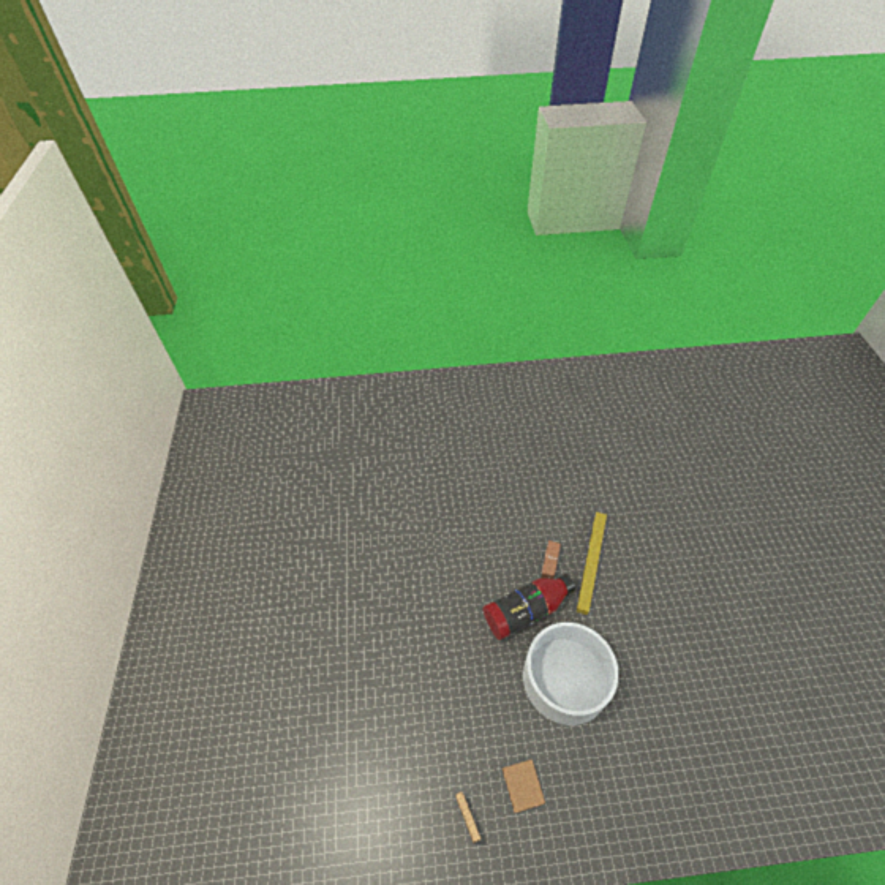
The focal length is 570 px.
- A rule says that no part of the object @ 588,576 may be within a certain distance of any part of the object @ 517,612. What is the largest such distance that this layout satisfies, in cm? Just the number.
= 1.2
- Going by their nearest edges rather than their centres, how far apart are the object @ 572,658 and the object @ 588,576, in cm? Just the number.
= 4.2
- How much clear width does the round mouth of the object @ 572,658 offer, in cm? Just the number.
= 11.2
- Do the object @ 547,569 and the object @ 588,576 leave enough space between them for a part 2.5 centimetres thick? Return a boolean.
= true
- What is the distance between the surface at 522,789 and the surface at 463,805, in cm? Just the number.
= 8.1
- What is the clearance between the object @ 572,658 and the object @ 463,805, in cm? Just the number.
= 14.7
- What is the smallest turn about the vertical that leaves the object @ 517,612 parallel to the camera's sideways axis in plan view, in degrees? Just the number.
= 27
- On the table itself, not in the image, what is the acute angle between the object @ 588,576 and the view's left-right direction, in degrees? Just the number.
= 71
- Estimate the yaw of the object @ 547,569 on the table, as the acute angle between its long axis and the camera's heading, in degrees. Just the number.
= 17
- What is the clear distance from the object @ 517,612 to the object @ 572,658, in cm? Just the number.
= 2.4
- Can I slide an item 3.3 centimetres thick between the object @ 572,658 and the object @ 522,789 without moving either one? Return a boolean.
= true
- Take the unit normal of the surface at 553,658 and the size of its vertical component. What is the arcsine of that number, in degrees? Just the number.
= 90
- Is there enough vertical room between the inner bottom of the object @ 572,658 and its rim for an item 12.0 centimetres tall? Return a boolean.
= false
